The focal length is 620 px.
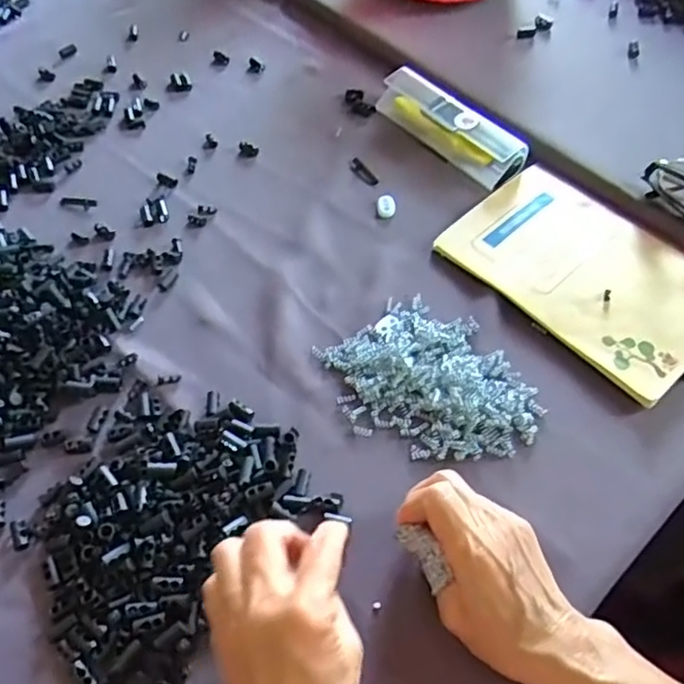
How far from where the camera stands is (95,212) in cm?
55.5

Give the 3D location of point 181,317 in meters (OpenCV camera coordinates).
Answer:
(-0.126, -0.020, 0.490)

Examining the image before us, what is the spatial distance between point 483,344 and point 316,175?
229 mm

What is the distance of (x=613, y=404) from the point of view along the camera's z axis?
44.3 cm

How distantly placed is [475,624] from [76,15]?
2.523ft

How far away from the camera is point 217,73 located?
66.8 centimetres

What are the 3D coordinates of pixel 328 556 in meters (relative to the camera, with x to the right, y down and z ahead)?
(-0.007, 0.112, 0.325)

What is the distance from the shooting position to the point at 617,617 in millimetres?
870

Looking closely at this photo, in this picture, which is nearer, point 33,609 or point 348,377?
point 33,609

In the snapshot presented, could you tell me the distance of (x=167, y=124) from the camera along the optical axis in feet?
2.041

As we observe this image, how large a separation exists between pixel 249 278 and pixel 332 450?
16.6cm

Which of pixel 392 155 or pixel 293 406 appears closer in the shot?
pixel 293 406

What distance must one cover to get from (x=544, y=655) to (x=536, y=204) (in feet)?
1.174

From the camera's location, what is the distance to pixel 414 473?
1.369 feet

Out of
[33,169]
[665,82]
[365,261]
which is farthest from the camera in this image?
[665,82]

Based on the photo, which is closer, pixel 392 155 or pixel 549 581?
pixel 549 581

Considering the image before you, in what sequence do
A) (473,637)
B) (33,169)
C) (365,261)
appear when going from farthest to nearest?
1. (33,169)
2. (365,261)
3. (473,637)

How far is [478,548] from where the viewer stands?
324mm

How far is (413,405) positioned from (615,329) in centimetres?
16.6

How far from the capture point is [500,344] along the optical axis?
0.468 m

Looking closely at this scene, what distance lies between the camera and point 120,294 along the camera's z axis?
0.496 metres

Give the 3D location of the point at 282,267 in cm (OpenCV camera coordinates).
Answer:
(-4.9, -6.2, 51.5)

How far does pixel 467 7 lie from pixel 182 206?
1.358 ft
